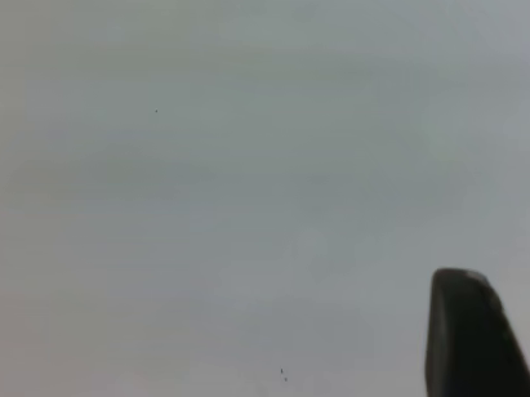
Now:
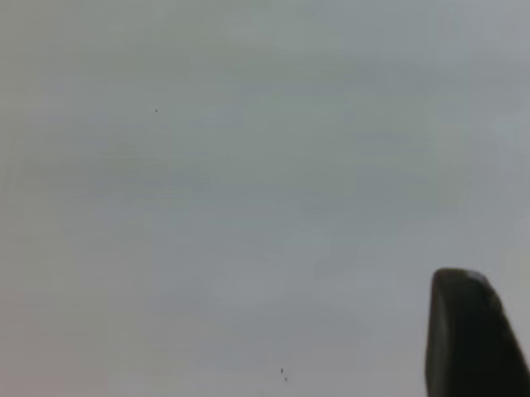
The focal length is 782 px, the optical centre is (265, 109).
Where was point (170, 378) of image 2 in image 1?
[170, 379]
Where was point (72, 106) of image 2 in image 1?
[72, 106]
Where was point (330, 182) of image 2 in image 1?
[330, 183]
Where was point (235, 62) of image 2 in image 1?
[235, 63]
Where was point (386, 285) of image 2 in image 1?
[386, 286]
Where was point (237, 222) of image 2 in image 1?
[238, 223]
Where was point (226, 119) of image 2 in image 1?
[226, 119]
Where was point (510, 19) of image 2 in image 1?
[510, 20]
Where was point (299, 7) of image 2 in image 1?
[299, 7]
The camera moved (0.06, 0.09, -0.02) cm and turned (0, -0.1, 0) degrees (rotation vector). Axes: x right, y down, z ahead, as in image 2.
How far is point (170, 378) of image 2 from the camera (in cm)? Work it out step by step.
Same point in image 1: (170, 379)
Lens distortion: small
With the camera's turn undone = (170, 379) rotated by (0, 0.1, 0) degrees = (171, 379)
Parallax in x = 171 - 170 = 1 px, too small to triangulate
Depth by eye ~ 45.3 cm
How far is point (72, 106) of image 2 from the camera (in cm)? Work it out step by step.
Same point in image 1: (72, 106)
Lens distortion: small
With the camera's turn undone = (72, 106) rotated by (0, 0.1, 0) degrees = (73, 106)
Parallax in x = 73 - 72 = 1 px, too small to triangulate
Depth by eye ~ 53.7 cm
